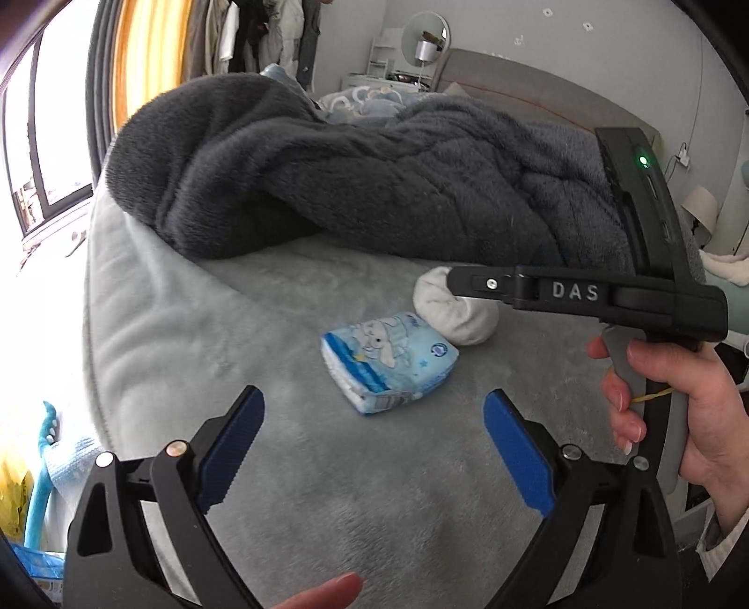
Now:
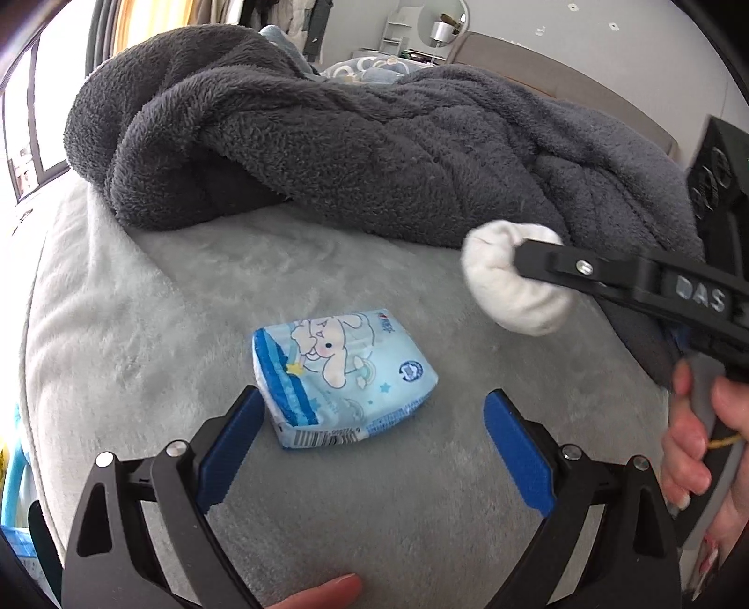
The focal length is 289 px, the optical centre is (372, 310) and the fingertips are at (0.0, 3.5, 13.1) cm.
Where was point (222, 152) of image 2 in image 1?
[275, 193]
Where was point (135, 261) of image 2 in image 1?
[210, 283]
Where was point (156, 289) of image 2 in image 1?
[237, 304]
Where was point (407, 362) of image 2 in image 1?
[435, 344]
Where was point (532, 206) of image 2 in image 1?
[521, 221]
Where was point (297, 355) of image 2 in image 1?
[359, 348]
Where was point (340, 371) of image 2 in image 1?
[390, 356]
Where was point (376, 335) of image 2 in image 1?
[408, 330]
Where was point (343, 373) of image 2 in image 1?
[393, 358]
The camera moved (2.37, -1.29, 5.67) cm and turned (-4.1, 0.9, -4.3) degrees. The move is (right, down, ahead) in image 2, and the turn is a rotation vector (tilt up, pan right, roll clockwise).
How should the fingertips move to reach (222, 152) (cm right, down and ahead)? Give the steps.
Match in image 1: (275, 193)
Lens distortion: too large to triangulate
Depth ≈ 14.7 cm
Right of the camera ≈ -9.6 cm
Down from the camera ≈ -10.2 cm
Offset = (right, down, depth) - fingertips = (-9.6, -10.2, 14.7) - (0.0, 3.5, 13.1) = (-9.6, -13.7, 1.6) cm
If I closed now, would that point be between the fingertips? no
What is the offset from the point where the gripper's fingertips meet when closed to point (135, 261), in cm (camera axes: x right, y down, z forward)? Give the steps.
Match in image 1: (210, 283)
Lens distortion: too large to triangulate
Depth ≈ 13.5 cm
Right of the camera ≈ -15.0 cm
Down from the camera ≈ -3.1 cm
Offset = (right, down, depth) - fingertips = (-15.0, -3.1, 13.5) - (0.0, 3.5, 13.1) = (-15.0, -6.6, 0.4) cm
If I closed now, would that point be between the fingertips? no
